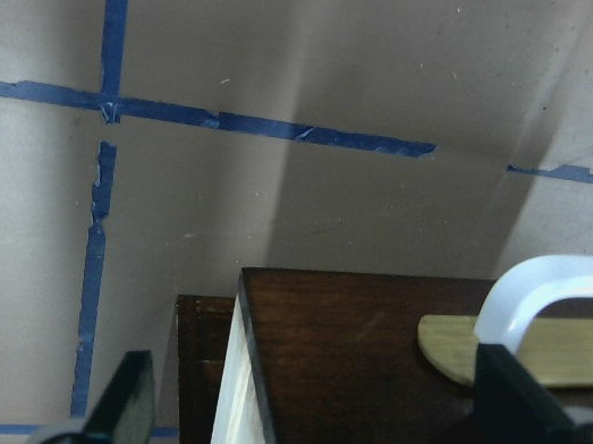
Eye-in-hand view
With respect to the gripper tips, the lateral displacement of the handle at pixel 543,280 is 3.2 inches to the right.
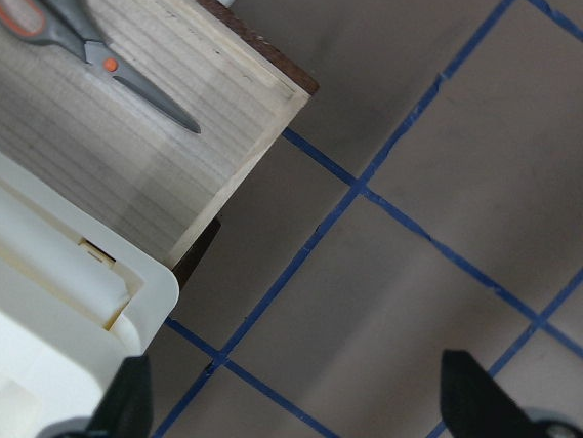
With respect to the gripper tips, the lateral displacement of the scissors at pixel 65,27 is 6.0 inches to the left.
